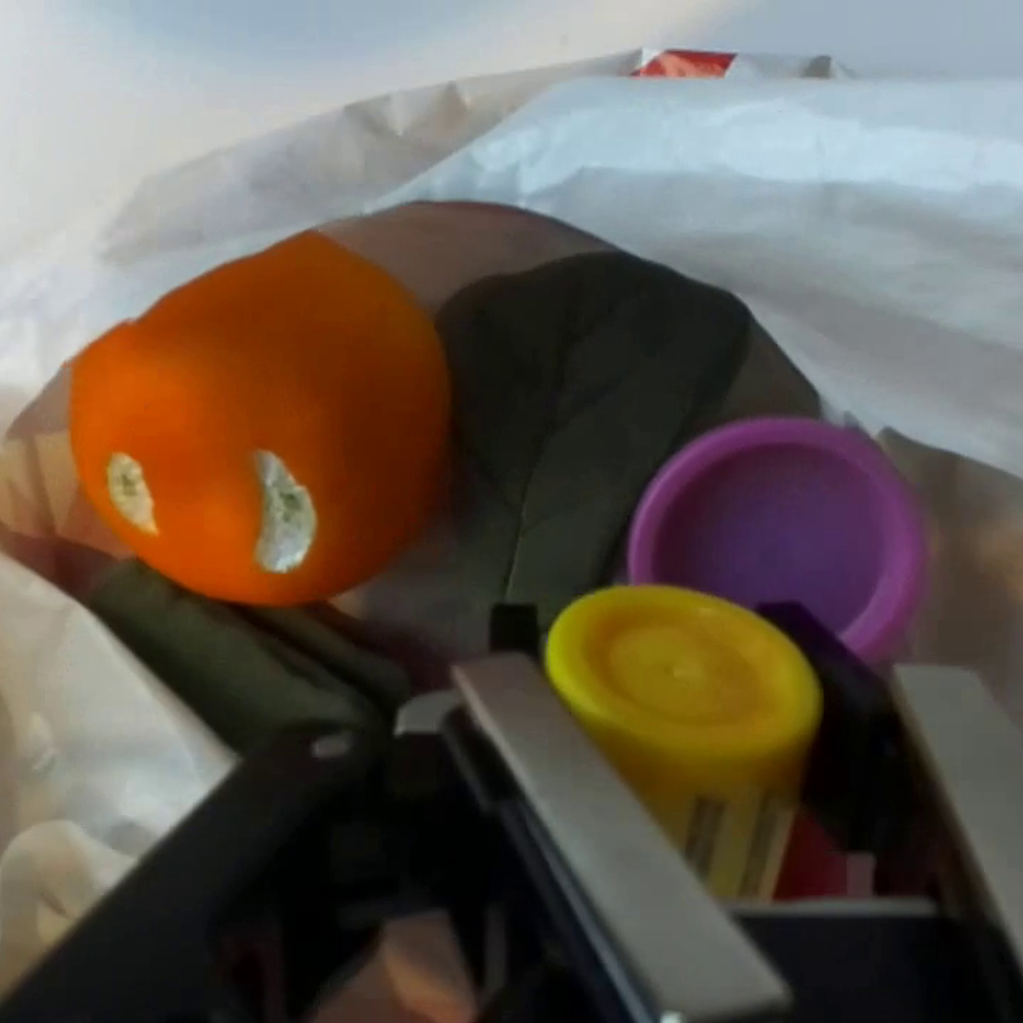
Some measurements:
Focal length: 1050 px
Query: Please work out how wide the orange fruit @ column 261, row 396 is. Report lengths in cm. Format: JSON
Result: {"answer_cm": 7.4}
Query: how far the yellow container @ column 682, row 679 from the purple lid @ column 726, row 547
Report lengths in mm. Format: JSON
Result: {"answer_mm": 62}
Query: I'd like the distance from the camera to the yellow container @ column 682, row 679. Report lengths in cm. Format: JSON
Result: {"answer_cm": 13.8}
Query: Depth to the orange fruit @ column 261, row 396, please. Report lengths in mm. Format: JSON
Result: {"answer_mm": 190}
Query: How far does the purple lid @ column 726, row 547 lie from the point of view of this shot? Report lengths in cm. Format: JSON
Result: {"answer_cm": 19.4}
